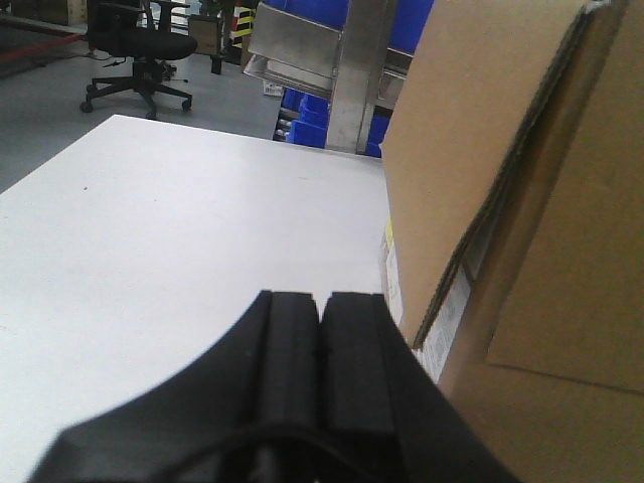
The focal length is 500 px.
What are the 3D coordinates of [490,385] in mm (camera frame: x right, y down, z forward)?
(75, 70, 210)

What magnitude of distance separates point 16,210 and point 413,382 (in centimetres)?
47.9

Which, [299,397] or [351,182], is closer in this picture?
[299,397]

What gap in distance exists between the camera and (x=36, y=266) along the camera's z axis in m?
0.396

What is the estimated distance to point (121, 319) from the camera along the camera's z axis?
357 millimetres

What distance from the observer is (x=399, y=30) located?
720 millimetres

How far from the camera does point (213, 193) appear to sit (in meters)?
0.565

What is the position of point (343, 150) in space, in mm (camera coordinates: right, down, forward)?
(52, -108, 782)

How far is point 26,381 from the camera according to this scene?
0.298 metres

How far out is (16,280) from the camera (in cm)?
37.7

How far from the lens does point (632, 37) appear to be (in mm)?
147

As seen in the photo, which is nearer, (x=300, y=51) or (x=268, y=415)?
(x=268, y=415)

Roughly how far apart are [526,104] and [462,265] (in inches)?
2.99

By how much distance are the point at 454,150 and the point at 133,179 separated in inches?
16.63

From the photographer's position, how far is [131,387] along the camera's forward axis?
305 millimetres

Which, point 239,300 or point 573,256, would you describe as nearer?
point 573,256

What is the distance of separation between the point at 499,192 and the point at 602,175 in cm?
3.3

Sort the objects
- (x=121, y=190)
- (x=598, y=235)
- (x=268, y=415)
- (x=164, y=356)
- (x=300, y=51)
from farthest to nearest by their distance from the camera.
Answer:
(x=300, y=51) → (x=121, y=190) → (x=164, y=356) → (x=598, y=235) → (x=268, y=415)

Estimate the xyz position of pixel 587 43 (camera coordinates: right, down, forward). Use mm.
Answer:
(86, -55, 156)

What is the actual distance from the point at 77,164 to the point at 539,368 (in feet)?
1.731

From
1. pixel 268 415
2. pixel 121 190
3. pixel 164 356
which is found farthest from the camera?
pixel 121 190

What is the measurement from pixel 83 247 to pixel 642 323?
40.1 centimetres

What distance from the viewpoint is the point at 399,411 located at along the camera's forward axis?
0.243 feet
